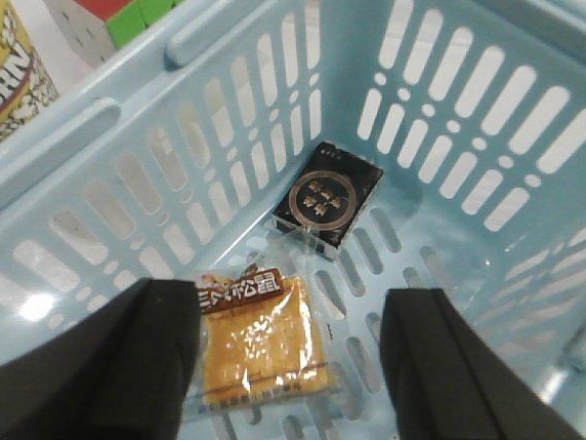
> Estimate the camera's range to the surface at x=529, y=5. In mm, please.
229 millimetres.
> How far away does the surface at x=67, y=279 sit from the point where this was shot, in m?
0.26 metres.
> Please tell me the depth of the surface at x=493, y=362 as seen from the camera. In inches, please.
3 inches.
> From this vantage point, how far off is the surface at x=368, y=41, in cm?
31 centimetres.
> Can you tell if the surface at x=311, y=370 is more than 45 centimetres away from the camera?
No.
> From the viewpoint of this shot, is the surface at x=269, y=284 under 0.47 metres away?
Yes.
